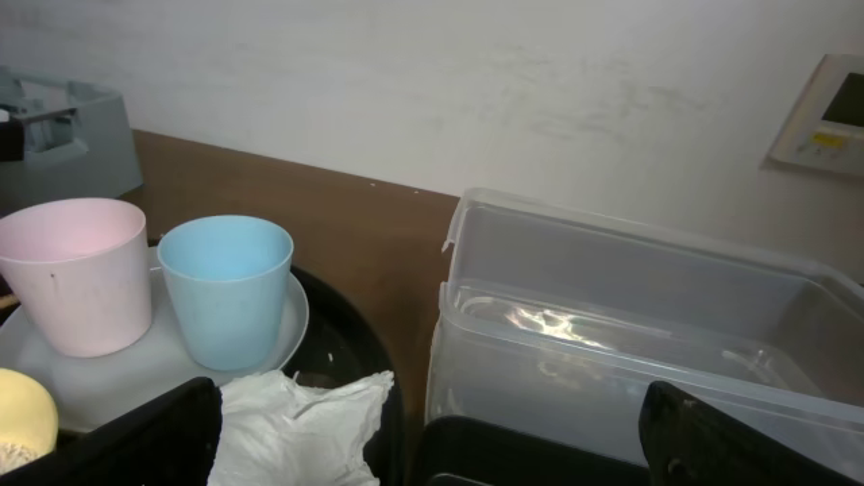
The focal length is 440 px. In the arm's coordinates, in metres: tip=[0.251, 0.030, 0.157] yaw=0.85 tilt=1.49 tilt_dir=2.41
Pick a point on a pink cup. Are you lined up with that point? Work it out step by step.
Pink cup: at (73, 240)
Spot straight below the gripper: below the image
Error right in the image ≈ -0.221 m
Error up in the image ≈ 0.180 m
Image right, in the arm's axes = (cos(yaw), sin(yaw)) = (cos(0.85), sin(0.85)) = (0.660, 0.751)
Image up, in the arm's axes = (-sin(yaw), cos(yaw)) = (-0.751, 0.660)
Move = error right × image right + error up × image up = -0.221 × (0.660, 0.751) + 0.180 × (-0.751, 0.660) = (-0.281, -0.047) m
New position = tip + move = (0.251, 0.030) + (-0.281, -0.047) = (-0.030, -0.017) m
Distance to move = √((-0.281)² + (-0.047)²) = 0.285 m
Lined up (within 0.02 m)? 0.285 ≥ 0.02, so no
